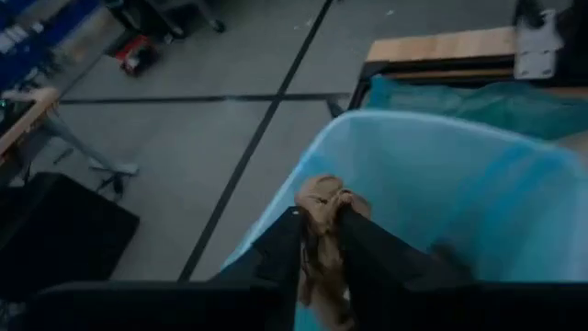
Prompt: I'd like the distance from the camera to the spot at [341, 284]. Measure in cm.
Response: Around 10.1cm

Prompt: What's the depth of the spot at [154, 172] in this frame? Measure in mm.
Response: Around 2283mm

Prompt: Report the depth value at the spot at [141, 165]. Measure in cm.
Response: Around 241.0cm

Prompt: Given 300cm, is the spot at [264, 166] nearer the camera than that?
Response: Yep

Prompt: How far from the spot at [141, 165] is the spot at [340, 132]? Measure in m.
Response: Around 2.517m

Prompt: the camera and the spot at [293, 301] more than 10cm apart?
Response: Nope

